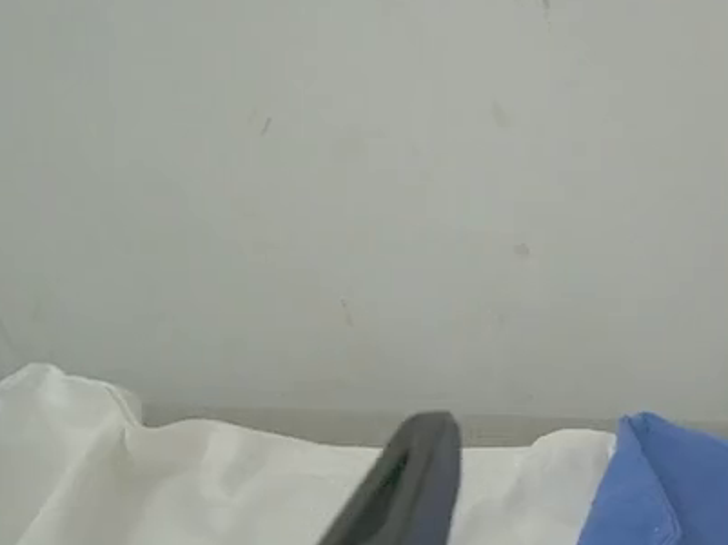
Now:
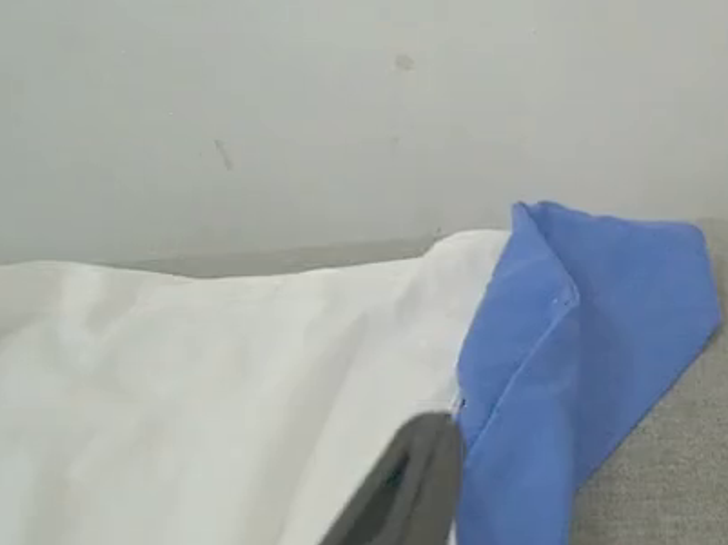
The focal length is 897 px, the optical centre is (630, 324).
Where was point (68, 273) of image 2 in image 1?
[211, 430]
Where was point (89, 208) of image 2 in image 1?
[216, 343]
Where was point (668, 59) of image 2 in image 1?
out of view
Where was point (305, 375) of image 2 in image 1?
out of view
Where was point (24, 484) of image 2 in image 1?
out of view
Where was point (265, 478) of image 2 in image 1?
out of view
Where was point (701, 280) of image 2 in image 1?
out of view
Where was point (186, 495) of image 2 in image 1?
out of view
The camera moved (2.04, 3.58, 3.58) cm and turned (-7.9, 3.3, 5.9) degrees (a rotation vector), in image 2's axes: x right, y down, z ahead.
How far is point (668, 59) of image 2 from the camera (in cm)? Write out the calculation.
In image 1: out of view, so can't triangulate
Estimated depth: about 52.4 cm
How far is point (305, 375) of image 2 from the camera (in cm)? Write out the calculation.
In image 1: out of view, so can't triangulate
Estimated depth: about 30.6 cm
